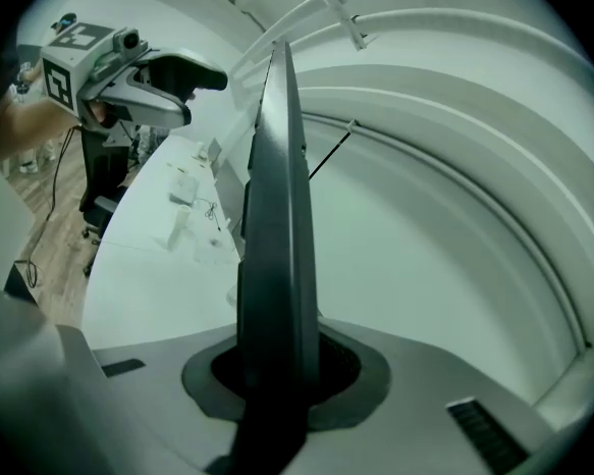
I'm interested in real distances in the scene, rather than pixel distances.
Measure the straight-line distance from pixel <398, 132> to pixel <174, 202>.
47.4 inches
Estimate how far from the lens pixel <193, 296> is.
15.9 inches
Less than 61 inches between the lens and pixel <174, 202>? Answer yes or no.
yes
Checking: how far is pixel <405, 255> from my camera right now?
22.1 inches
